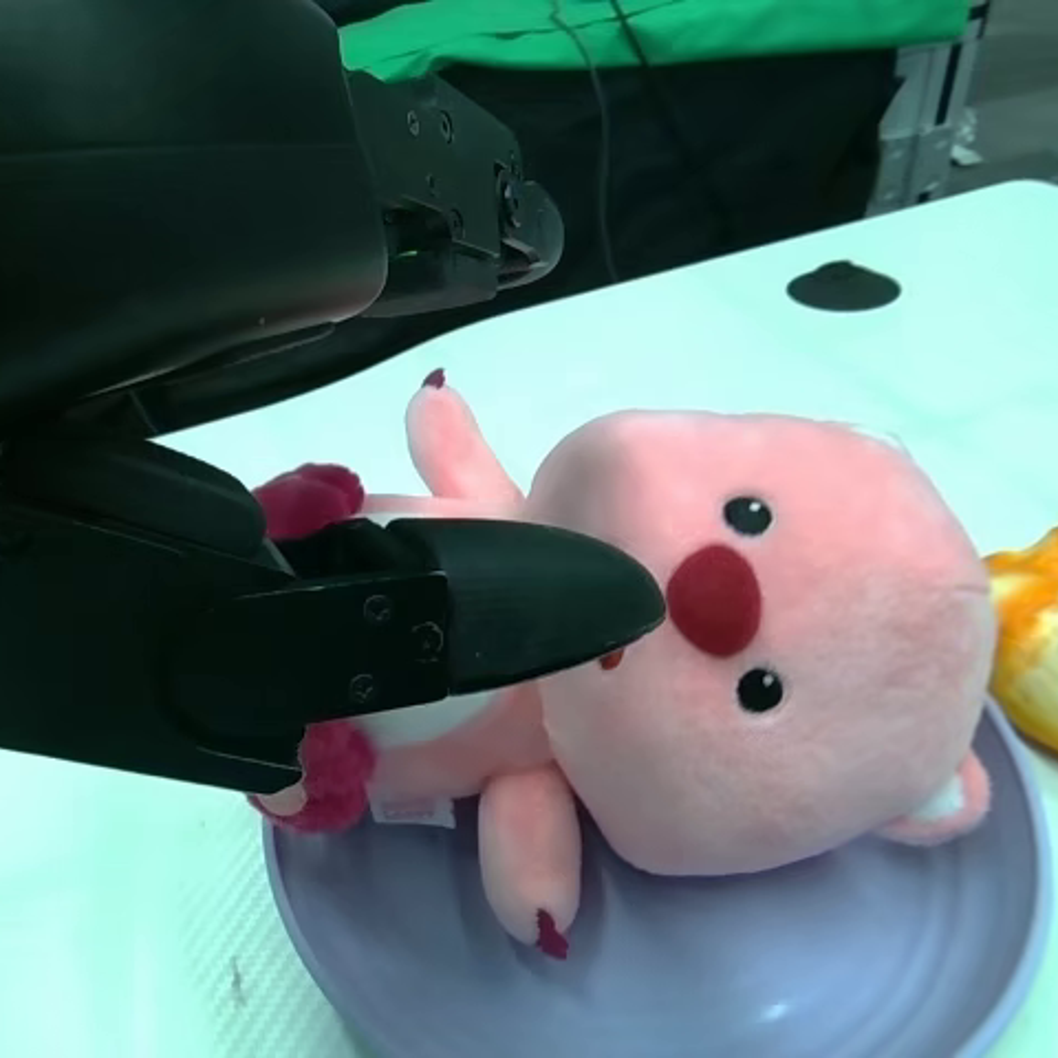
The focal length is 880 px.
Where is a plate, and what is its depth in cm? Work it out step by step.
Location: (867, 948)
Endpoints: (325, 991), (1051, 869)
Size in the image = sqrt((1051 - 325)^2 + (991 - 869)^2) = 736 px
Real size ≈ 17.5 cm
Distance = focal length * real size / size in the image = 880 * 17.5 / 736 = 20.9 cm
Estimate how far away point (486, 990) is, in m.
0.220
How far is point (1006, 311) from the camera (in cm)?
45.3
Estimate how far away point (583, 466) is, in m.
0.214
